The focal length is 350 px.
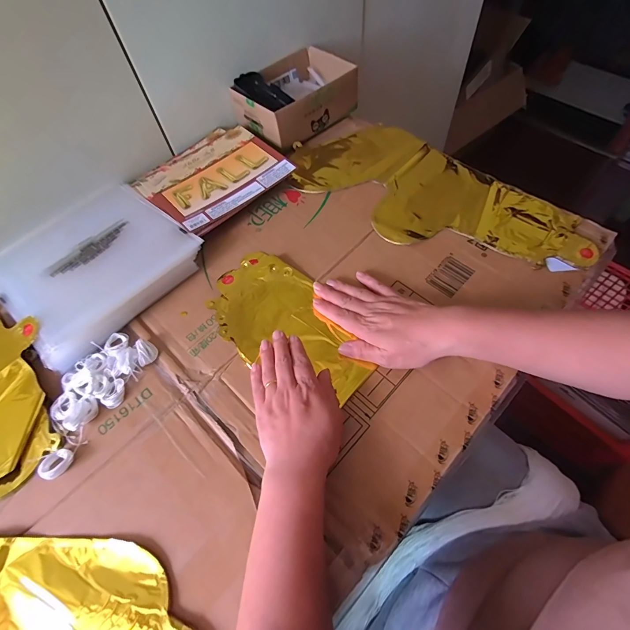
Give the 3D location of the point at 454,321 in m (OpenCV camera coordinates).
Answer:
(0.140, 0.006, 0.353)

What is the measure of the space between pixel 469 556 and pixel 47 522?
0.432 m

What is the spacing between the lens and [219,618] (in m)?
0.297

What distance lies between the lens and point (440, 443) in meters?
0.355

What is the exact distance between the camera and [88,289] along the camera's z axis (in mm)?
452

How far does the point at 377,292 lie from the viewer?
0.426 m

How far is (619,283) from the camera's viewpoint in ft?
2.616

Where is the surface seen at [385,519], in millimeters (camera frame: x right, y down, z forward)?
(66, 191, 327)

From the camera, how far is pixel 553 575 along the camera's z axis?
1.054 ft

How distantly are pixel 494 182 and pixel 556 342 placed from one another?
0.986 feet

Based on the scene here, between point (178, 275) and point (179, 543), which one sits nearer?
point (179, 543)

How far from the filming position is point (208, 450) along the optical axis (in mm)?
363

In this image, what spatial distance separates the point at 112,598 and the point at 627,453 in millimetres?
743

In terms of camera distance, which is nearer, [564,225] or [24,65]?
[564,225]

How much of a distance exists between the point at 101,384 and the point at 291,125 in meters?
0.464

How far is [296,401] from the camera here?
1.123 ft

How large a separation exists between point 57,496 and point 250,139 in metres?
0.551

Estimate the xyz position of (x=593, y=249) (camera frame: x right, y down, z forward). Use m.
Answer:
(0.358, -0.084, 0.451)

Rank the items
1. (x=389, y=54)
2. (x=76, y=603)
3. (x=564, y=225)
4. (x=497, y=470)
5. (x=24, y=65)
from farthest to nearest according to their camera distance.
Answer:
(x=389, y=54) > (x=24, y=65) > (x=564, y=225) > (x=497, y=470) > (x=76, y=603)

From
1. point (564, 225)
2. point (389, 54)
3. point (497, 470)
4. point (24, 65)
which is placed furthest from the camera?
point (389, 54)

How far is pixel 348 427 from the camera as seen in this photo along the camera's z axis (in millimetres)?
367

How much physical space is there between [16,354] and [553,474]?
2.245 feet

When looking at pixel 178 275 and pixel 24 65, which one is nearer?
pixel 178 275
